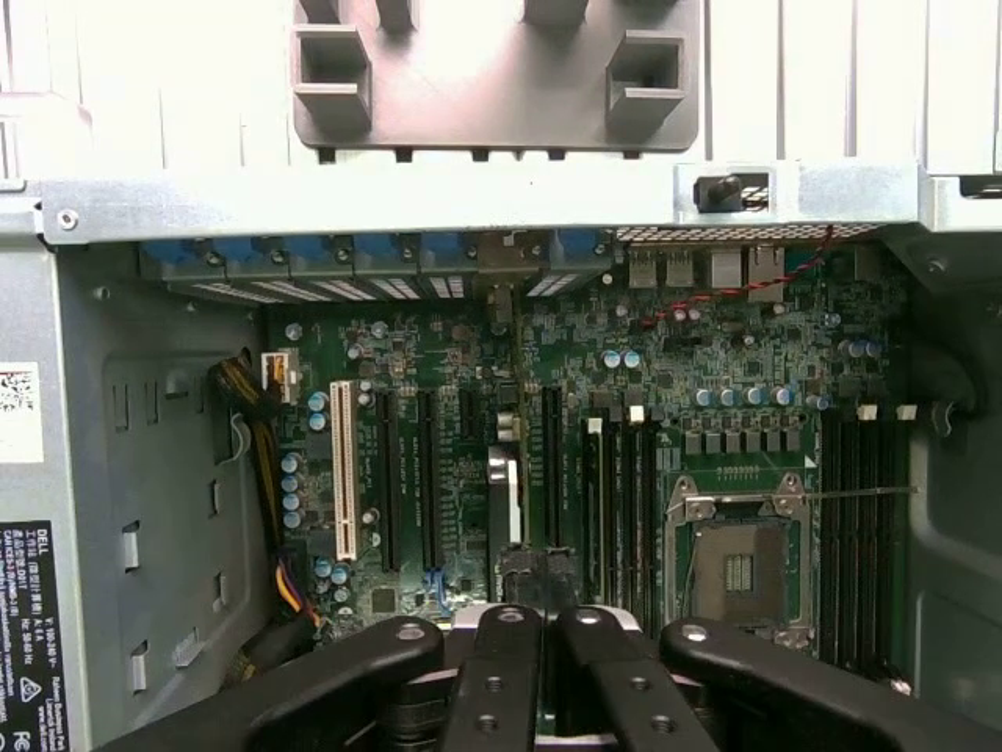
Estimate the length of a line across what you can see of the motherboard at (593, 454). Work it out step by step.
Actual span ≈ 29.9 cm
Opposite edges: (283, 457), (879, 453)
Span in the image = √((879 − 283)² + (457 − 453)²) = 596 px
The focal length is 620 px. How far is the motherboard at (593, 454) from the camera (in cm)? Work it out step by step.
Distance = focal length × actual span ÷ span in the image = 620 × 29.9 ÷ 596 = 31.1 cm
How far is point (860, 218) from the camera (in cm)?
15.9
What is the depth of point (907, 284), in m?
0.31
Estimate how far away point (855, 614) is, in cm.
31.8
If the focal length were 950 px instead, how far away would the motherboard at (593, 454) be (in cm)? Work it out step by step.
Distance = focal length × actual span ÷ span in the image = 950 × 29.9 ÷ 596 = 47.7 cm
